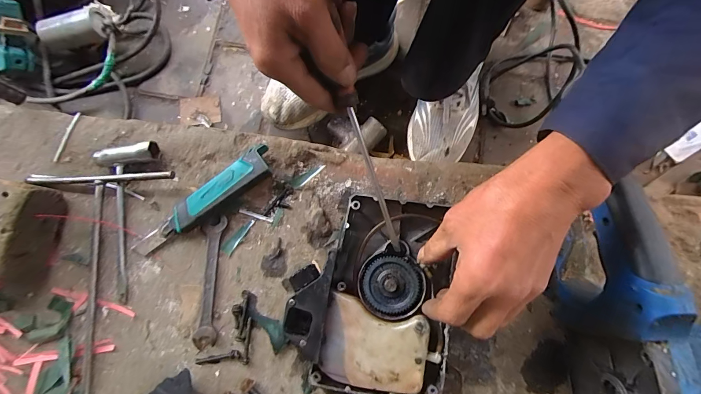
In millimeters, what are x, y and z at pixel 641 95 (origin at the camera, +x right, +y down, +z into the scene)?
(180, -63, 212)

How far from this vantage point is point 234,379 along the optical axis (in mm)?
369

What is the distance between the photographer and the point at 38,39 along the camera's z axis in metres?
0.593

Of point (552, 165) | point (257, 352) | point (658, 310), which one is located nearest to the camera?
point (552, 165)

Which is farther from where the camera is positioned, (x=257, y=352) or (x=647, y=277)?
(x=257, y=352)

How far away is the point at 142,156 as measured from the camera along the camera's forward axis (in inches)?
15.58

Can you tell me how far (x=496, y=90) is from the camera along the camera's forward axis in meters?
0.609

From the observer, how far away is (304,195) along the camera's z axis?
41.1cm

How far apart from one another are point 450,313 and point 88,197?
0.432 meters

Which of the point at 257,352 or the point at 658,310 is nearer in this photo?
the point at 658,310

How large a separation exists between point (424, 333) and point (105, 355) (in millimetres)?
347

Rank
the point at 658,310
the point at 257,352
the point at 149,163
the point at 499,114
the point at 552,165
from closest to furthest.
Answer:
the point at 552,165
the point at 658,310
the point at 257,352
the point at 149,163
the point at 499,114

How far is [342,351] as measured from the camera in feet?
1.111

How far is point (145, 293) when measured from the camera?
38.7 cm

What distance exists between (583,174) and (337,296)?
0.235 metres

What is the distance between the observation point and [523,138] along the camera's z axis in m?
0.593

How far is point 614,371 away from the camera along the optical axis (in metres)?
0.315

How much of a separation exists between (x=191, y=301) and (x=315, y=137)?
33.0 centimetres

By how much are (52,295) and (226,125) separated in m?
0.345

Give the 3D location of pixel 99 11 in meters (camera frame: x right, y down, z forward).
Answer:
(-0.424, -0.313, 0.576)

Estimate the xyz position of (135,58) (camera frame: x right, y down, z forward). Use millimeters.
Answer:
(-391, -252, 621)

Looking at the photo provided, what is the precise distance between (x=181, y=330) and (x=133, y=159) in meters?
0.204
